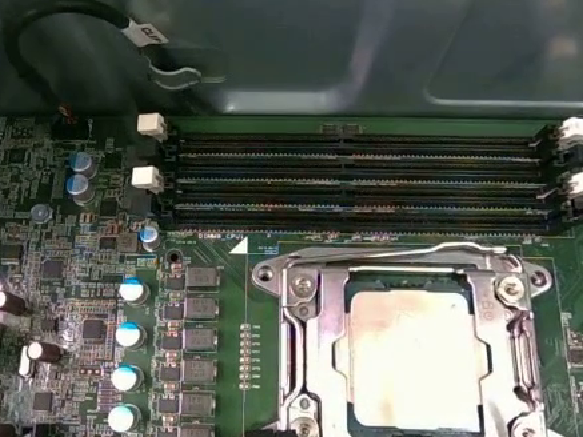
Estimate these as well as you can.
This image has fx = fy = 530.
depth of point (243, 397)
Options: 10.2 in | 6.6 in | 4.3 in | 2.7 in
6.6 in

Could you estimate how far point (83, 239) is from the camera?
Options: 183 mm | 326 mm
183 mm

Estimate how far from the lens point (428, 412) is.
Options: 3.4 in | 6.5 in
6.5 in

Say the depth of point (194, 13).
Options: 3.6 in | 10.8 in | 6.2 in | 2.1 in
6.2 in

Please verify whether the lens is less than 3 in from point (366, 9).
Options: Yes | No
No

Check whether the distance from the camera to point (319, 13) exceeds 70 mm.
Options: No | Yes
Yes

